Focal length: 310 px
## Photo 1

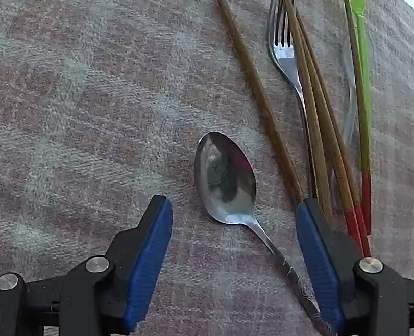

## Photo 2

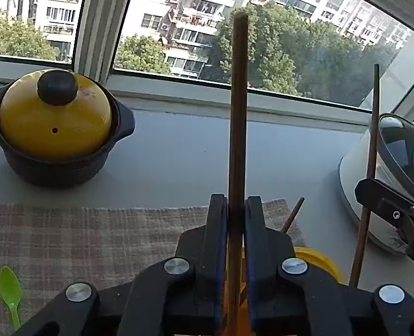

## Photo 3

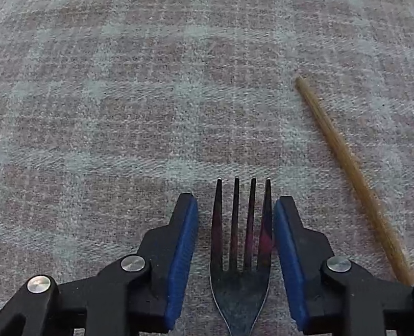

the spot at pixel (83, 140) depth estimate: 5.6 in.
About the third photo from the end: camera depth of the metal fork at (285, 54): 7.6 in.
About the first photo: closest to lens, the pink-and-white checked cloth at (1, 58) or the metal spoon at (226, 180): The pink-and-white checked cloth.
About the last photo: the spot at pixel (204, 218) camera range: 5.1 in.
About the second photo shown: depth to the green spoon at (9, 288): 10.1 in.
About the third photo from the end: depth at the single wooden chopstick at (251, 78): 6.9 in.
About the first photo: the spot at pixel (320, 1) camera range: 8.8 in.
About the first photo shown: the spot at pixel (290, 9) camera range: 7.8 in.
